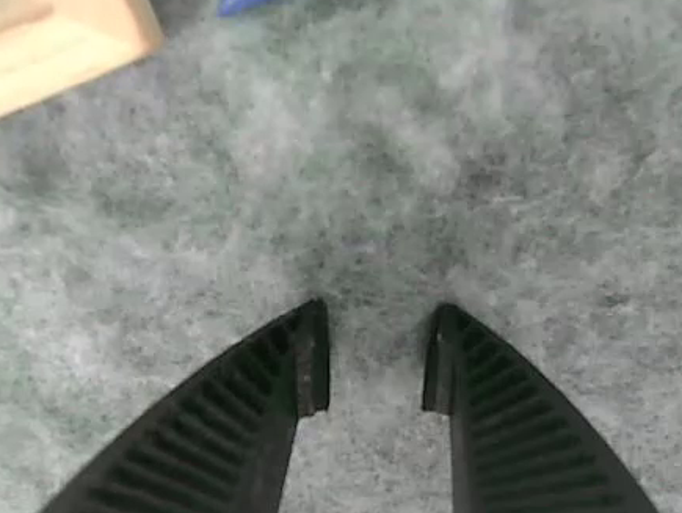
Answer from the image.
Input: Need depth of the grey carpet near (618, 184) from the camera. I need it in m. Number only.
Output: 0.111
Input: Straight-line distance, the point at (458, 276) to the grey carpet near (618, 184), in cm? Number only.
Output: 3.0
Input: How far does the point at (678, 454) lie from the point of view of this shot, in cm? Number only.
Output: 13.1
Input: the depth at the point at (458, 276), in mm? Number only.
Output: 118
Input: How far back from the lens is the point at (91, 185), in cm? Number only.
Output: 11.5
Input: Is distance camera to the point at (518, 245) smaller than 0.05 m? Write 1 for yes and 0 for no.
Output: 0
